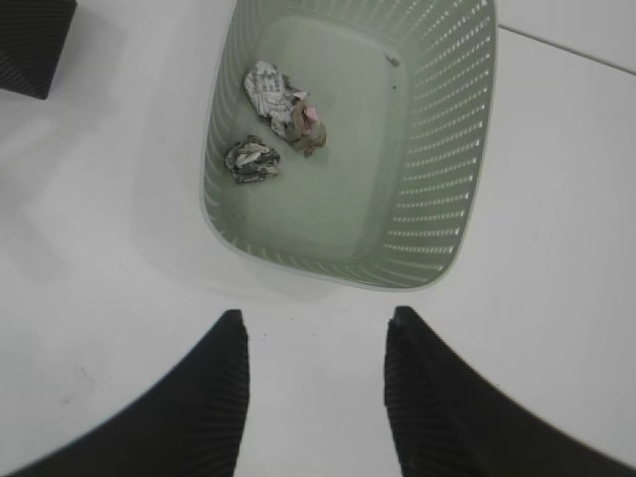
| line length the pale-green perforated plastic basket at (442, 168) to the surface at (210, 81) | 0.172 metres. |
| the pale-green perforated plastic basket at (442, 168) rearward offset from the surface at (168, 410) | 0.247 metres. |
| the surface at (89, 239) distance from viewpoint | 0.312 metres. |
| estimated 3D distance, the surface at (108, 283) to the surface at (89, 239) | 0.030 metres. |
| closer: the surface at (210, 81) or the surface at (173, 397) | The surface at (173, 397). |
